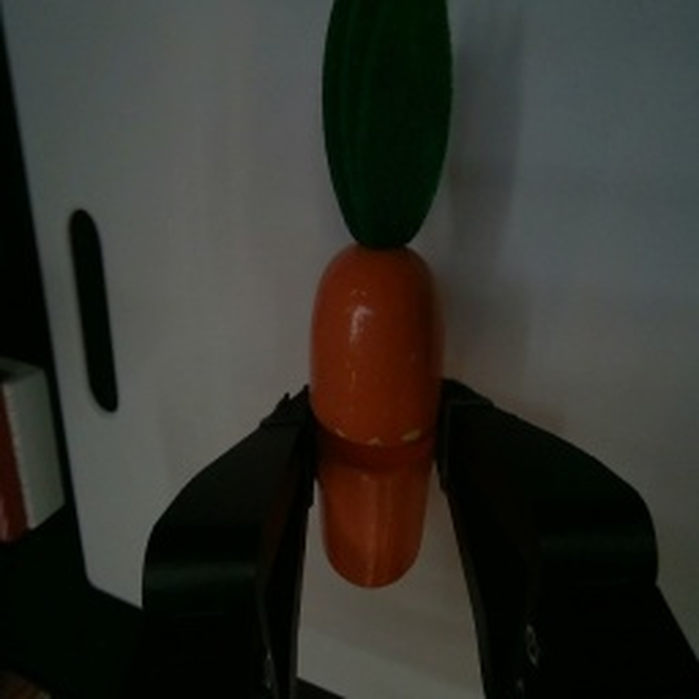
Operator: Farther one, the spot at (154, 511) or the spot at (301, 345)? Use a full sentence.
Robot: Of the spot at (154, 511) and the spot at (301, 345), the one sitting further away is the spot at (154, 511).
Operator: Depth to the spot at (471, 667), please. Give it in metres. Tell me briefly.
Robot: The spot at (471, 667) is at a depth of 0.20 meters.
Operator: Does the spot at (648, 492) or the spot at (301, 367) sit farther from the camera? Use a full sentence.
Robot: Between the spot at (301, 367) and the spot at (648, 492), the one that lies farther from the camera is the spot at (301, 367).
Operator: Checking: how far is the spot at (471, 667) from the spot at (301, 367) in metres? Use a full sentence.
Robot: In the real scene, the spot at (471, 667) and the spot at (301, 367) are separated by 0.13 meters, point to point.
